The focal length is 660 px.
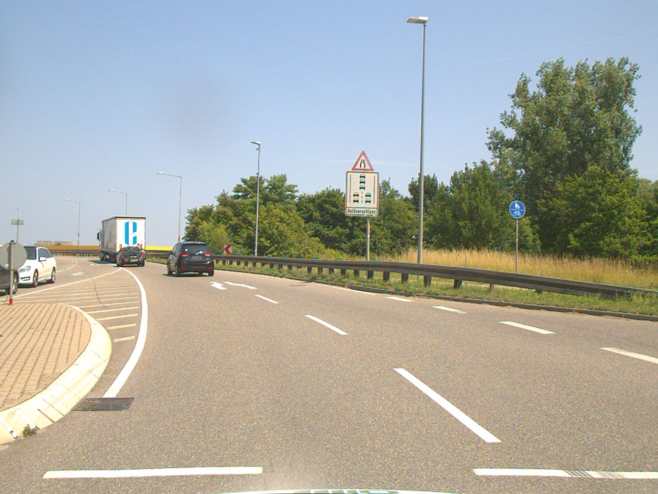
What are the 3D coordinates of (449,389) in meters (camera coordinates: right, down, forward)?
(1.23, 1.39, 6.85)

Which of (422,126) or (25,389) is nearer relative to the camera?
(25,389)

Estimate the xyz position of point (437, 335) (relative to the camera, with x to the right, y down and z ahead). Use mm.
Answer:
(1712, 1335, 10550)

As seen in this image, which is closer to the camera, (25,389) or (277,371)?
(25,389)

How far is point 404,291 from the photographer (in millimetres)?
18249

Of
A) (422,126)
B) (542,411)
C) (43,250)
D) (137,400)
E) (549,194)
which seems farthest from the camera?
(549,194)

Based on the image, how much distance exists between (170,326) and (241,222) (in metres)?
52.8

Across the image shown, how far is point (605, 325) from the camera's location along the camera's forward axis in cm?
1167

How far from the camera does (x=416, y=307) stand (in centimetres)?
1490

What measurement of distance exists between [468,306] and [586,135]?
2546 inches

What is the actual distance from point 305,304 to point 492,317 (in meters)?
4.67

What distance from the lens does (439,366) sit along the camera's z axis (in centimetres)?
813

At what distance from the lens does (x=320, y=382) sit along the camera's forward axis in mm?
7192

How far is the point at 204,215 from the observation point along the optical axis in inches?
2660

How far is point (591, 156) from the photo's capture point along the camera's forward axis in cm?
7249

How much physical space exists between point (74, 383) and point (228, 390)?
1519 mm

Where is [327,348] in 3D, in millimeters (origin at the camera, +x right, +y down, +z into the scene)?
(-17, 1368, 9426)

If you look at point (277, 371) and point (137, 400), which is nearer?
point (137, 400)

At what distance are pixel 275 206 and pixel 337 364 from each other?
60.0 meters

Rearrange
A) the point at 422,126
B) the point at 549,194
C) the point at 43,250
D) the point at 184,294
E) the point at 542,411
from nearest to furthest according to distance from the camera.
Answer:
the point at 542,411 < the point at 184,294 < the point at 422,126 < the point at 43,250 < the point at 549,194

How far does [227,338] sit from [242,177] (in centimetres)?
6244

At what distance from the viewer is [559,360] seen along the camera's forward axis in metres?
8.40

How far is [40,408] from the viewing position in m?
5.52
